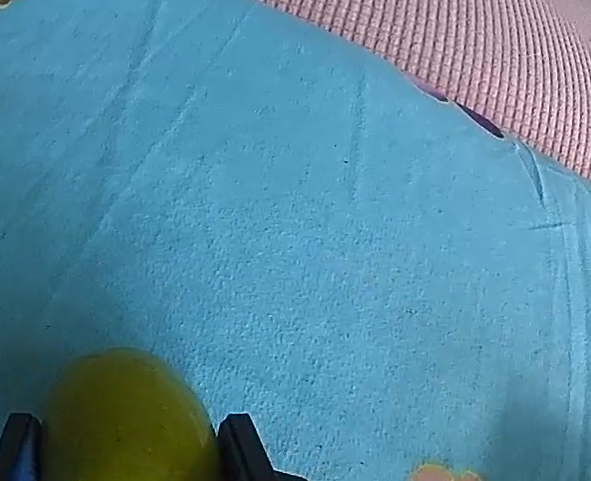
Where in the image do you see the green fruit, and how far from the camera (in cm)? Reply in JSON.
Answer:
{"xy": [131, 463], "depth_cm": 9.2}

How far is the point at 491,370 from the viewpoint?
0.576 feet

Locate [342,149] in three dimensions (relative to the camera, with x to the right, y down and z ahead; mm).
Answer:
(18, -33, 206)

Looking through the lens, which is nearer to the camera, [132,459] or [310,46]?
[132,459]

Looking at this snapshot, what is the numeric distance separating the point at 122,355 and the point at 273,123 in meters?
0.115

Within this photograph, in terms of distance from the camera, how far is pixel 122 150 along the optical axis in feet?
0.559

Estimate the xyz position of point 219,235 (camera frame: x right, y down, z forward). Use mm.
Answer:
(-22, -1, 165)

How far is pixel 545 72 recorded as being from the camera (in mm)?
330

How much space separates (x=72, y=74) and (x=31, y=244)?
0.075m

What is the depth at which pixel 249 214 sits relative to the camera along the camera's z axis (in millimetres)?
173

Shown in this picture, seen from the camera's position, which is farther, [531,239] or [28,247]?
[531,239]

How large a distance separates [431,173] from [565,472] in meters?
0.121

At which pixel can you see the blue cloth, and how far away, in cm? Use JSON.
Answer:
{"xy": [218, 206], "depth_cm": 17.1}

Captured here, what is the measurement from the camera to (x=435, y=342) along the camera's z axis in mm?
173

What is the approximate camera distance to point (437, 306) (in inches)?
7.12

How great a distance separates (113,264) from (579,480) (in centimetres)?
17.2

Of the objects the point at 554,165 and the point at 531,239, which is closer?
the point at 531,239

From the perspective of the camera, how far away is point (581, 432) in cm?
17.6

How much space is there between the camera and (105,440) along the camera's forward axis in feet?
0.306
